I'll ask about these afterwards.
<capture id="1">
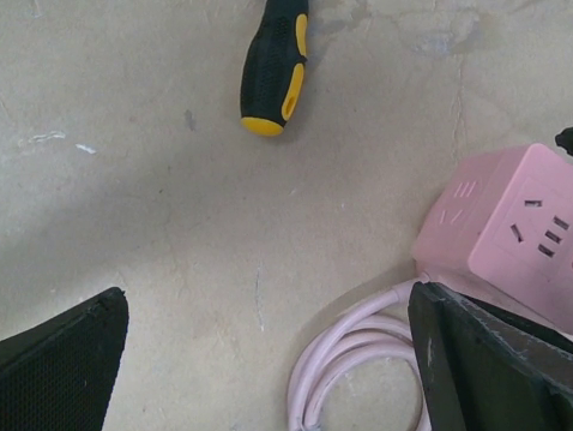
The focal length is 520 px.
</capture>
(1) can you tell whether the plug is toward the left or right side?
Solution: Right.
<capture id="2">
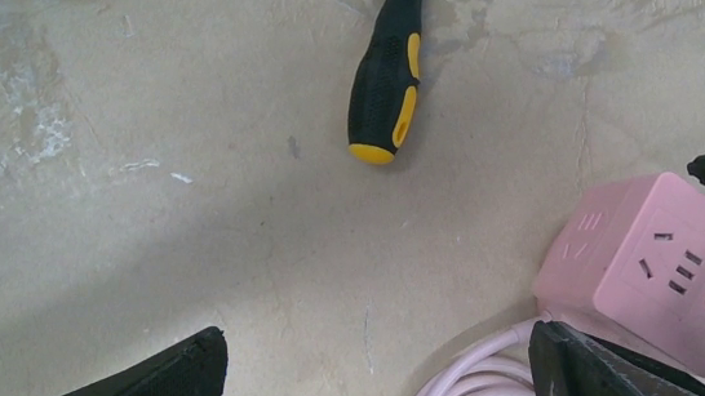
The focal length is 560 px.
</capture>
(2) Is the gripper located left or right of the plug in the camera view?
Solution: Left.
